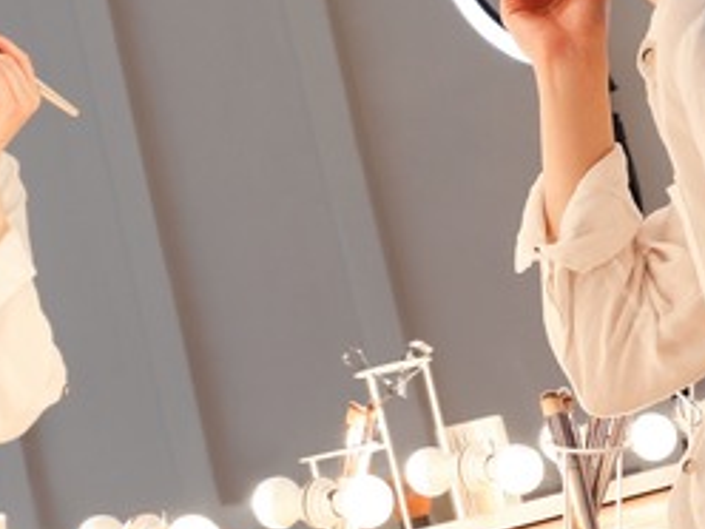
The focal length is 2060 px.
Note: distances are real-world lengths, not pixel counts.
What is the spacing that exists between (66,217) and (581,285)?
0.46 meters

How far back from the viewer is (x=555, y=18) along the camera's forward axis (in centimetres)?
166

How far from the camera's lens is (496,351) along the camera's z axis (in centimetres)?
214

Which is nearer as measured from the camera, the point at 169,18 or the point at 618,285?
the point at 618,285

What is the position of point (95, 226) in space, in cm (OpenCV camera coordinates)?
(-22, -3, 178)

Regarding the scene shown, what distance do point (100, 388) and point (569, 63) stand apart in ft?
1.59

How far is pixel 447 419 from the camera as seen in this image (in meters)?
2.09

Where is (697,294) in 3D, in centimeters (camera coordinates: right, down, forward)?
(25, 2, 153)

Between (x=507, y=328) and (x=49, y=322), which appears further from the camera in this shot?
(x=507, y=328)

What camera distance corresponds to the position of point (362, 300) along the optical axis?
2.01m

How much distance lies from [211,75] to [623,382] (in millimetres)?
540

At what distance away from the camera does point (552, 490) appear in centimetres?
222

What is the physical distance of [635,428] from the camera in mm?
2264

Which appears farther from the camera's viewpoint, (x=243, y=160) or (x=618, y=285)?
(x=243, y=160)

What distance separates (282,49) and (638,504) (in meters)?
0.63

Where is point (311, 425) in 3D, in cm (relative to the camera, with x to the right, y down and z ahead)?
(-4, 15, 196)

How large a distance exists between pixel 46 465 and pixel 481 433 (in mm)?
561

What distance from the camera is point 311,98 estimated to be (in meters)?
1.99

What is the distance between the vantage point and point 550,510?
2.17m

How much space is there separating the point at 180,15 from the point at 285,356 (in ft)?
1.10

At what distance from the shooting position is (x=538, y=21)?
1659 millimetres
